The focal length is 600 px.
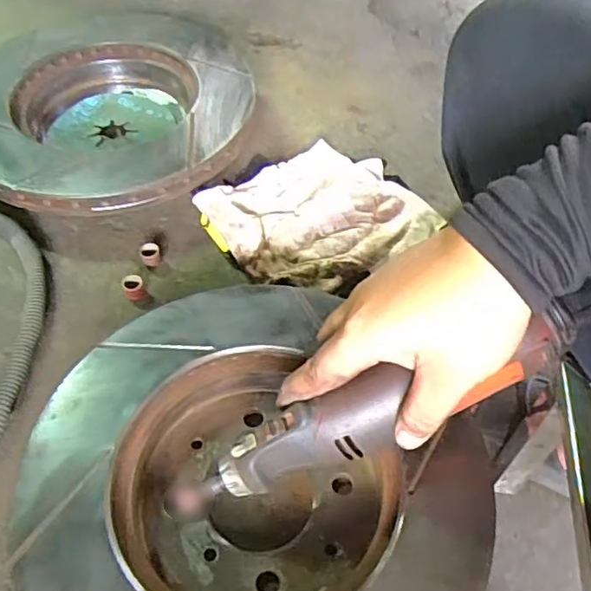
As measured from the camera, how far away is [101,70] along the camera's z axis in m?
0.591

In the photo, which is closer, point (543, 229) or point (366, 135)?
point (543, 229)

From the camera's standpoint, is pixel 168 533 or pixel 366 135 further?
pixel 366 135

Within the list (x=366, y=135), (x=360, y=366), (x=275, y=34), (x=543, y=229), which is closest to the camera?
(x=543, y=229)

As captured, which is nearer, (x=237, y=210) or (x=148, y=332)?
(x=148, y=332)

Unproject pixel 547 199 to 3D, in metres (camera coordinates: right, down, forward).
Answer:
(0.108, -0.041, 0.253)

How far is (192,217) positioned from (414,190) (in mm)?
195

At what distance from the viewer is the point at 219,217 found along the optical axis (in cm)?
46.6

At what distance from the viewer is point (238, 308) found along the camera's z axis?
0.392 m

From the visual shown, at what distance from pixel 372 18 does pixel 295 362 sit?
49.6 centimetres

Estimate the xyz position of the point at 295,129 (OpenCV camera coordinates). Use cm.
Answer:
(0.1, -15.8, 57.3)

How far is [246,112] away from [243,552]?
1.154ft

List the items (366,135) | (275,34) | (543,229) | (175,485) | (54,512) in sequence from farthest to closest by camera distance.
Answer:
(275,34), (366,135), (175,485), (54,512), (543,229)

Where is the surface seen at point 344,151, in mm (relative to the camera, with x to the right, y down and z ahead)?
(46, -135, 559)

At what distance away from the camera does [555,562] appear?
0.558m

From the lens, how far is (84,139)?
0.551 meters

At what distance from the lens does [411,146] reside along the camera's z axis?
0.565 meters

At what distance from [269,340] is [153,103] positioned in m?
0.320

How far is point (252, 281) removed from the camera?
1.514 feet

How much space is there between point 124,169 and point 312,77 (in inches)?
9.82

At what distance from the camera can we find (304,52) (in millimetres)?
654

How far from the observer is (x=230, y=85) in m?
0.535

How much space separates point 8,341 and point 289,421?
0.769 feet
